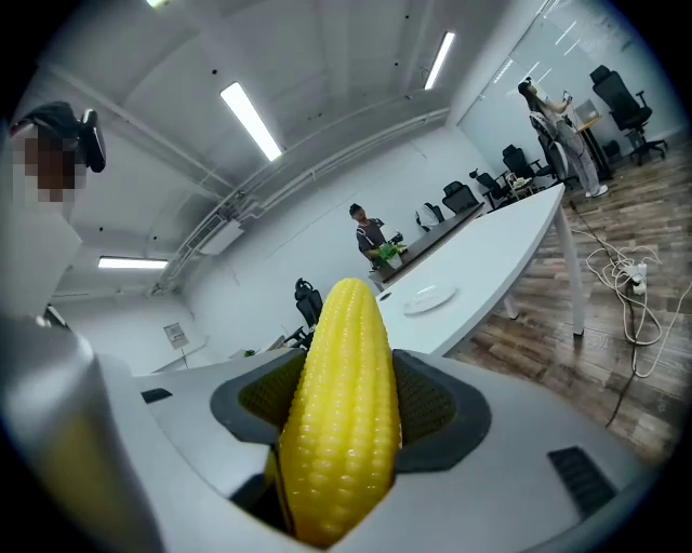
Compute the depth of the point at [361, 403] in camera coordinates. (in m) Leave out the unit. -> 0.06
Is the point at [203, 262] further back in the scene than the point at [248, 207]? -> Yes
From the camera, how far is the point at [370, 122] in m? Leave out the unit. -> 2.89
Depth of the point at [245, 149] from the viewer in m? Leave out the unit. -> 2.22
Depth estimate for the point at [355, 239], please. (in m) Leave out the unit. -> 3.20
